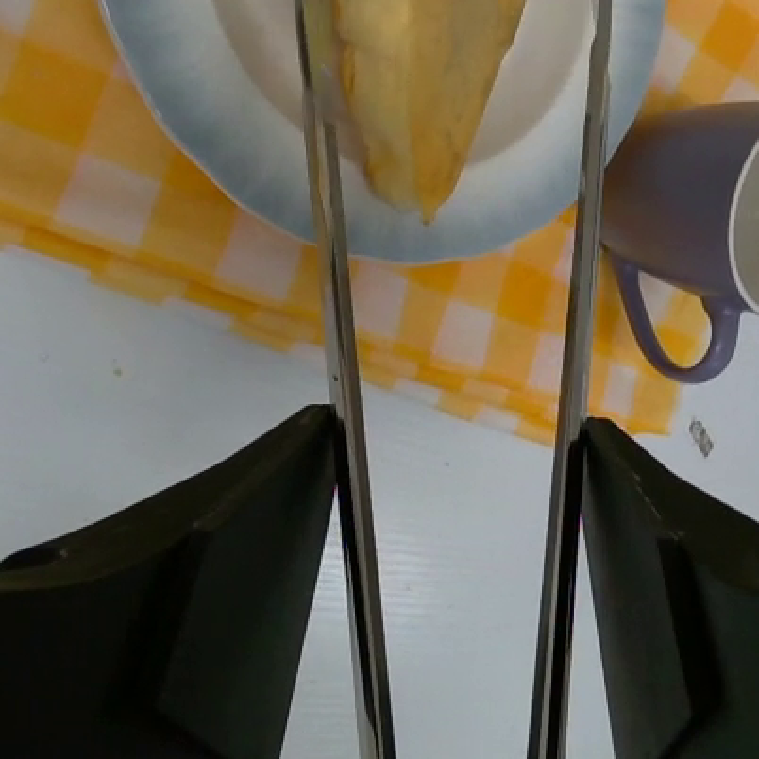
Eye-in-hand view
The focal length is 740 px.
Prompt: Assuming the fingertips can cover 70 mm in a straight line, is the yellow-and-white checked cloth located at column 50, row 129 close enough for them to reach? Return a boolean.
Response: false

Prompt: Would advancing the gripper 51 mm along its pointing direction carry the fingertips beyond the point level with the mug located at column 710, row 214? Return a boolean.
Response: false

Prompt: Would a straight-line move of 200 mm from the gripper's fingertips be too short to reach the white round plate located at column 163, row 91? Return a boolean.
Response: false

